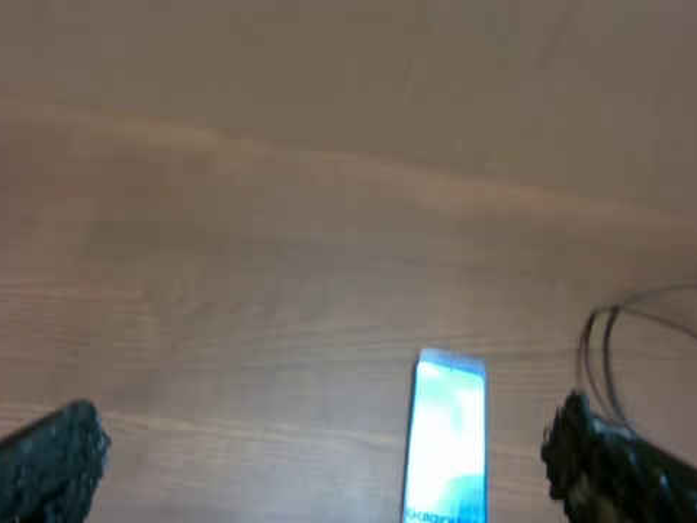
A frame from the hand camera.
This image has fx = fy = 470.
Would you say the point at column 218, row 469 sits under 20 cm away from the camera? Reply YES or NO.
NO.
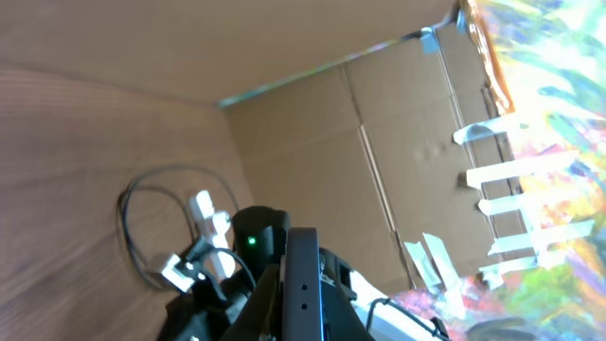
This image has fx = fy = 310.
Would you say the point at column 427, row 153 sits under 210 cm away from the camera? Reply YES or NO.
YES.
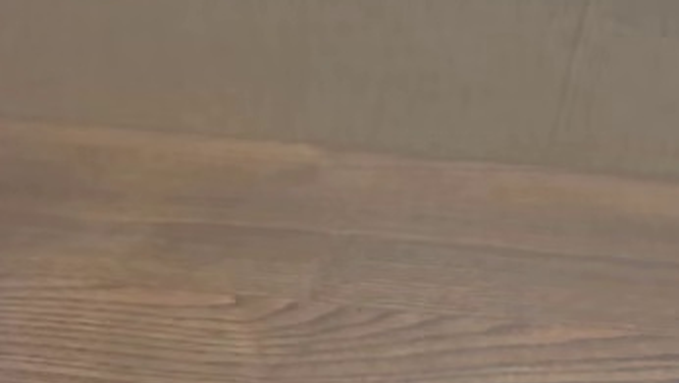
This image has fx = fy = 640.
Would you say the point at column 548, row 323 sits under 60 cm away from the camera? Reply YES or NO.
YES.
